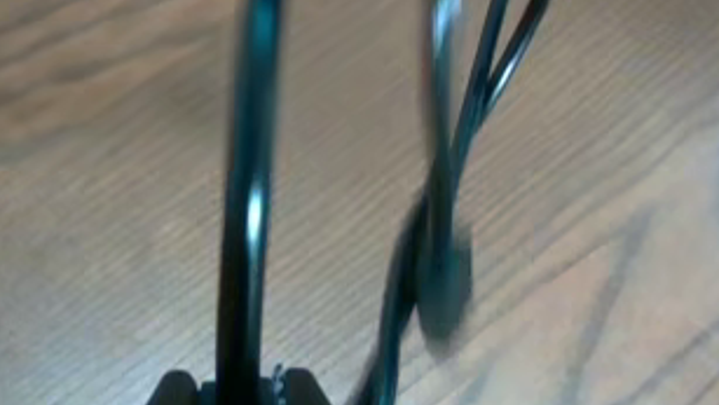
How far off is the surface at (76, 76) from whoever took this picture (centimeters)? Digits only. 28.1
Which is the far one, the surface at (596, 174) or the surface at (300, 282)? surface at (596, 174)
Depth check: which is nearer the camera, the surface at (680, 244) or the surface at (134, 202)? surface at (134, 202)
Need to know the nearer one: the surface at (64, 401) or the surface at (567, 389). surface at (64, 401)
